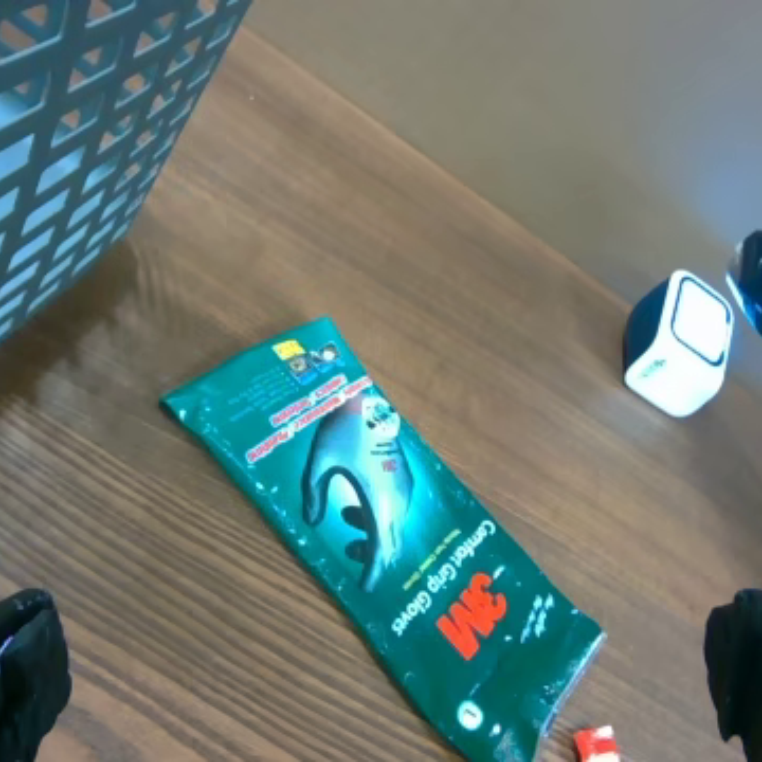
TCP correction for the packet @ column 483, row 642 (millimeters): right 51; down 250
